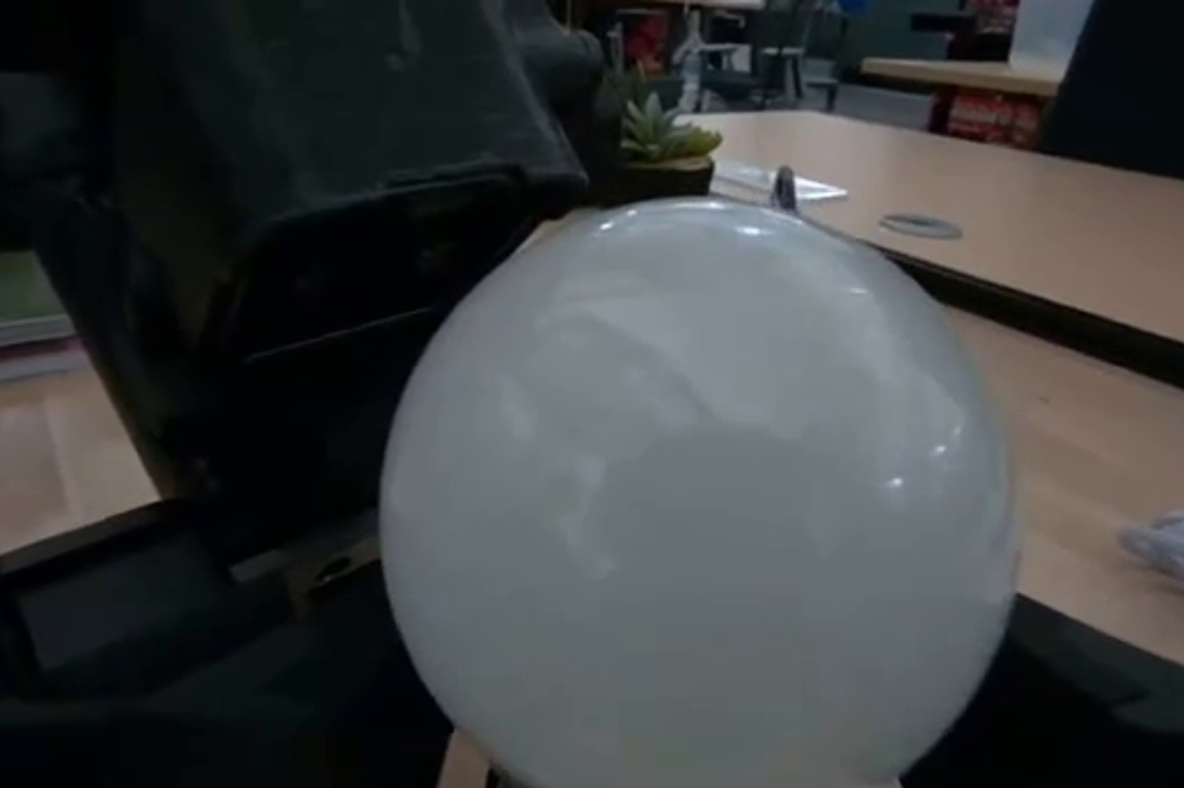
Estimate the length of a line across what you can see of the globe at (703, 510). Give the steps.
Physical size ≈ 5.8 cm
Opposite edges: (381, 510), (1013, 510)
Size in the image = 1013 - 381 = 632 px
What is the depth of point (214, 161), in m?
0.08
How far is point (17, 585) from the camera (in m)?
0.09
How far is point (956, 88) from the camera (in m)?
1.72
